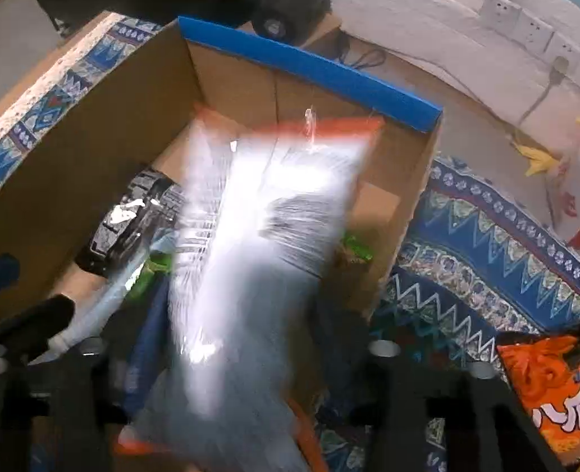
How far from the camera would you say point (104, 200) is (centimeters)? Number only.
27
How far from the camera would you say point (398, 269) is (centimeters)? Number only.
26
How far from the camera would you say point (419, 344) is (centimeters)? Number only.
23
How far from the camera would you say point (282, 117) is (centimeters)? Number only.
28
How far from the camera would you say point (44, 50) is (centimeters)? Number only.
92
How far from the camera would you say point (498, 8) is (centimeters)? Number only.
52
